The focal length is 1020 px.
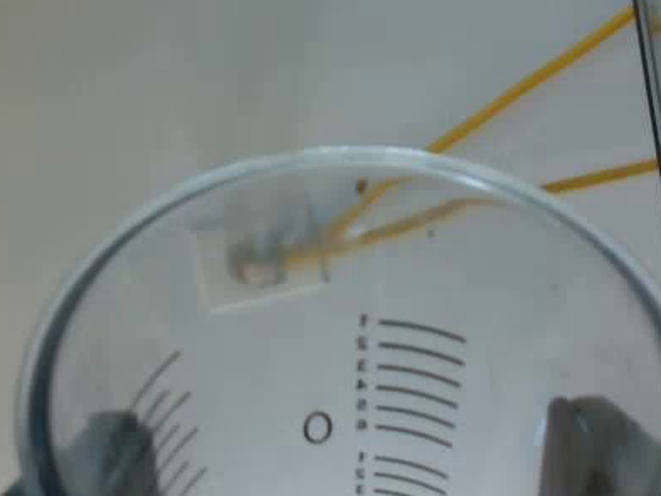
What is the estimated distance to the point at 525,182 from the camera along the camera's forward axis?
0.90 metres

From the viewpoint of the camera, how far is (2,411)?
874 millimetres

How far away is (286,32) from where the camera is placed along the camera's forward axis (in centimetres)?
88.0

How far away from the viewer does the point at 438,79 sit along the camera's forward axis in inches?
35.18

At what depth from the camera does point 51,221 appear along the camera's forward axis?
86.5cm

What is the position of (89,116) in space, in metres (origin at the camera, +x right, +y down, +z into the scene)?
(-0.203, -0.111, 0.862)

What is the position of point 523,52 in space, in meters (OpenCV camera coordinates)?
(0.169, -0.170, 0.896)

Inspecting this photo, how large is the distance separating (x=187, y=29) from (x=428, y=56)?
0.21 meters

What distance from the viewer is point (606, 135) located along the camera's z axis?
2.935 feet

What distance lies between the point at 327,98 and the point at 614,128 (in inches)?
9.90

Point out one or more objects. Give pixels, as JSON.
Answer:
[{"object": "clear measuring glass", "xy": [355, 399]}]

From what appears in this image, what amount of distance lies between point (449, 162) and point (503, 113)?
2.46 inches

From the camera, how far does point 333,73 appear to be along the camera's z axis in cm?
88.6

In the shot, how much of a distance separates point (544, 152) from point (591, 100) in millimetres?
60

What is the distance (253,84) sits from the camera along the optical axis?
879 millimetres
